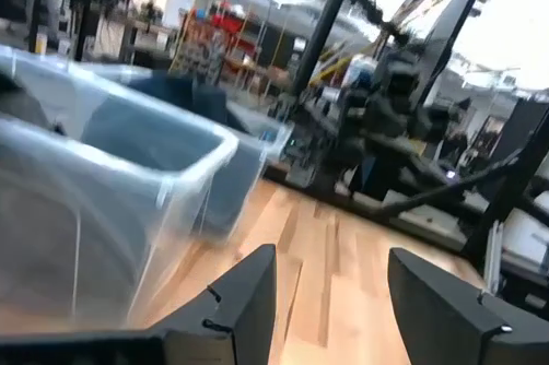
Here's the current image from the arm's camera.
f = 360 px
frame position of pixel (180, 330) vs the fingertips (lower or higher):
lower
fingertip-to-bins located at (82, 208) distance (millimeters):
190
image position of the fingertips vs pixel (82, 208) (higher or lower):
lower
